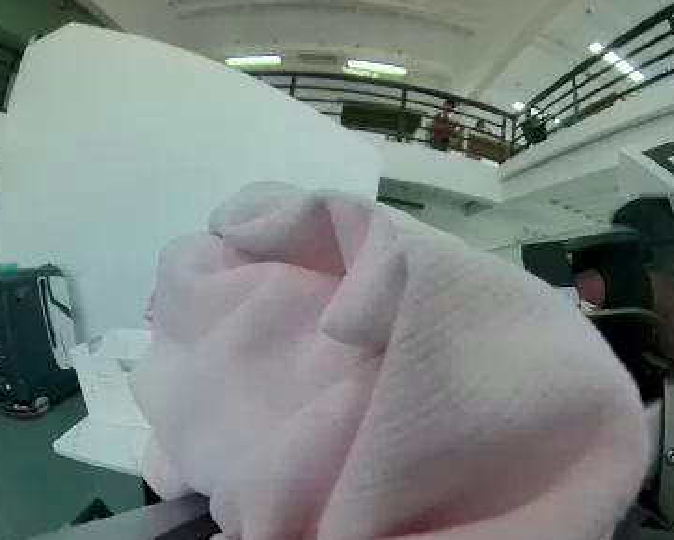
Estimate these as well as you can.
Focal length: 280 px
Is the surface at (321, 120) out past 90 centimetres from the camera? yes
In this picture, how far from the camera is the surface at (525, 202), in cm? 346.5 centimetres
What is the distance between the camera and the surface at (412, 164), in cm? 354.5 centimetres
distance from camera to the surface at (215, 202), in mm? 2068 millimetres
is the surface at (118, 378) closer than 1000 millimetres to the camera yes
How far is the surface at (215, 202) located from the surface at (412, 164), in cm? 248.9 centimetres
